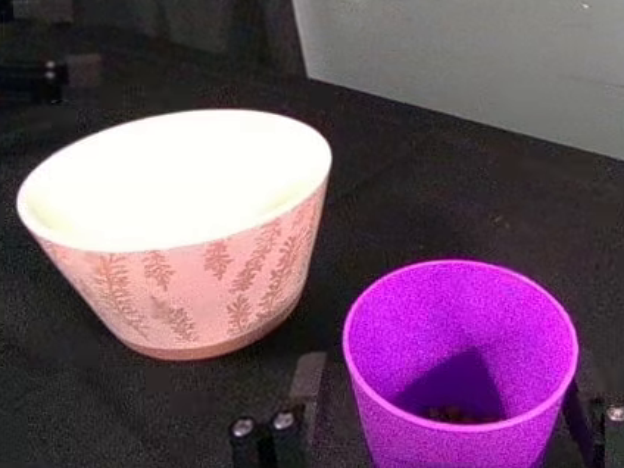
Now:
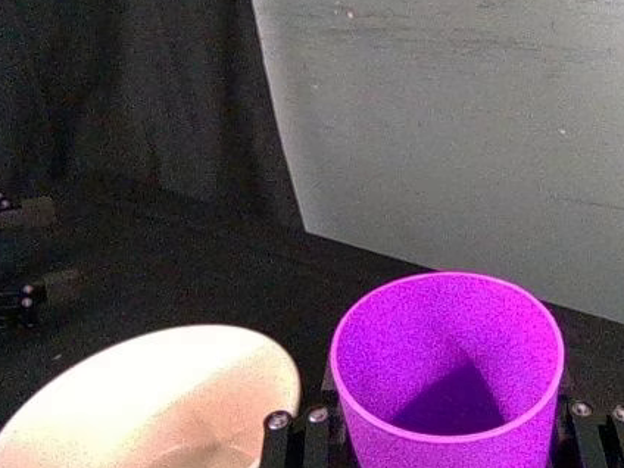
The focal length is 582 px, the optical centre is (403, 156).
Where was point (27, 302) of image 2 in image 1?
[50, 75]
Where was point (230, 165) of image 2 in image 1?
[239, 31]
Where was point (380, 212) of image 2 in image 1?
[389, 90]
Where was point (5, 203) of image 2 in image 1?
out of view
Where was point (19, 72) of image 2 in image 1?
out of view
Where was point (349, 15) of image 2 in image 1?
out of view
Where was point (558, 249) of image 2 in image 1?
[567, 130]
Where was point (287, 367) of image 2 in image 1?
[321, 139]
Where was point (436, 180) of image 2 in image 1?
[449, 57]
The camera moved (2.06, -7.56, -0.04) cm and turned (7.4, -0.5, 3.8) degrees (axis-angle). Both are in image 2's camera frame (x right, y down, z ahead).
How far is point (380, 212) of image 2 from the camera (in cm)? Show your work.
Same point in image 1: (389, 90)
Lens distortion: small
Corrected for the turn = (389, 90) rotated by (-7.4, 0.5, -3.8) degrees = (392, 166)
Shift in y = 166 - 212 = -46 px
Pixels from centre = 166 - 156 = 10 px
Depth = (focal length * move down - pixels from centre * move ahead) / shift = (582 * (-7.56) - 10 * (-0.04)) / (-46) = (-4399.92 - (-0.4)) / (-46) = -4399.52 / (-46) = 95.6 cm
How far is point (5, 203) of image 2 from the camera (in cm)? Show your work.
Same point in image 1: out of view, so can't triangulate
Estimated depth ~ 38.7 cm
